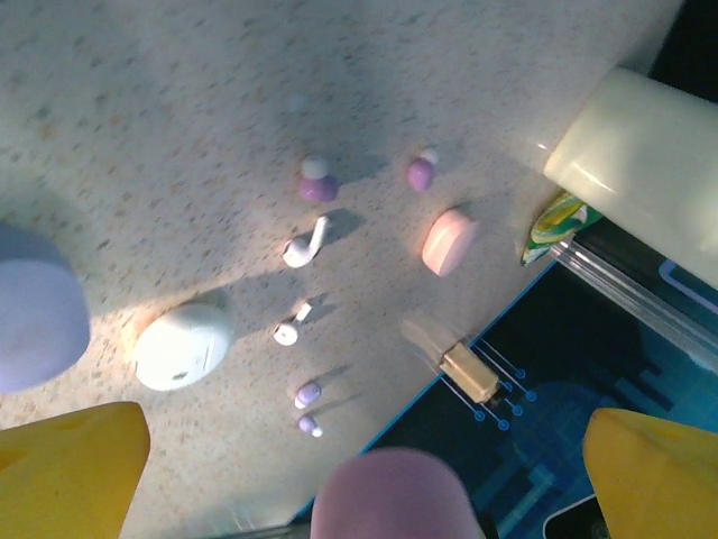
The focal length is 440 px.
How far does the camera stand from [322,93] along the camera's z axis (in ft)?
0.63

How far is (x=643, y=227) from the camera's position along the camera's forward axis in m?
0.40

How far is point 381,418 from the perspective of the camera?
0.67 metres

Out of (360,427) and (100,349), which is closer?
(100,349)

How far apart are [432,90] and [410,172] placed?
5.1 centimetres

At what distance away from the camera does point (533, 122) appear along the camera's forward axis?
0.36 m

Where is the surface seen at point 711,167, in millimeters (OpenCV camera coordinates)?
(293, -84, 358)

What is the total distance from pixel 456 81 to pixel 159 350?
8.48 inches

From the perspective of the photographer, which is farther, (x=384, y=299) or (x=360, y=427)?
(x=360, y=427)

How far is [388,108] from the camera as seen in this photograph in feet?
0.75

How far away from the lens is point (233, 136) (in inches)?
6.93

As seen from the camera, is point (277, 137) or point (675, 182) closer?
point (277, 137)

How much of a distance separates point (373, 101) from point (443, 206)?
0.483 ft

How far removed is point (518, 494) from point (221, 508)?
0.51m

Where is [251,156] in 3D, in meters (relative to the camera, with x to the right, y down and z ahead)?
(-0.046, -0.049, 0.189)

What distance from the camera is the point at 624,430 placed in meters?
0.08

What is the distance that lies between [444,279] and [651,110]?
0.786 ft

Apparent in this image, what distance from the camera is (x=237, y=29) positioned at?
0.491 feet

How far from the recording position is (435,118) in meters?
0.26

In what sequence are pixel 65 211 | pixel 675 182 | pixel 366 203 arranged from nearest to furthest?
1. pixel 65 211
2. pixel 366 203
3. pixel 675 182

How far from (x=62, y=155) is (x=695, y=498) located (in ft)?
0.58

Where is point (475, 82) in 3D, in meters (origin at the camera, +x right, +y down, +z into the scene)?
(0.072, -0.115, 0.268)

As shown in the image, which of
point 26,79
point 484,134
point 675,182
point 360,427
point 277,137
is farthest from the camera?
point 360,427
